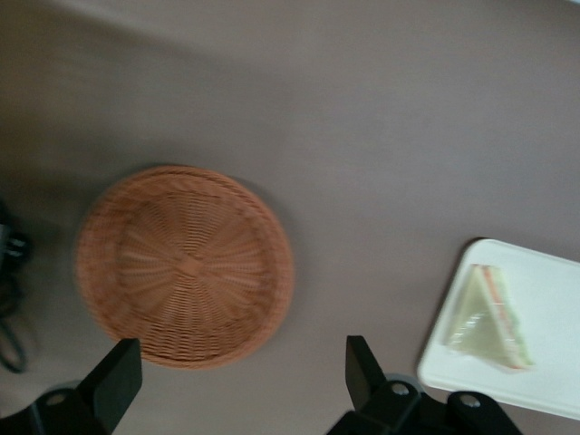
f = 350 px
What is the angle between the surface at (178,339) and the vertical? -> 46°.
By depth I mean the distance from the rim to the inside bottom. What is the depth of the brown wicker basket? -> 4.8cm.
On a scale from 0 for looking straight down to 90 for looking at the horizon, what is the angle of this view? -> 12°.
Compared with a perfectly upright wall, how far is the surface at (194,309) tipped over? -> 89°.
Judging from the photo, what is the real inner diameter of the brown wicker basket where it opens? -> 27.5cm.
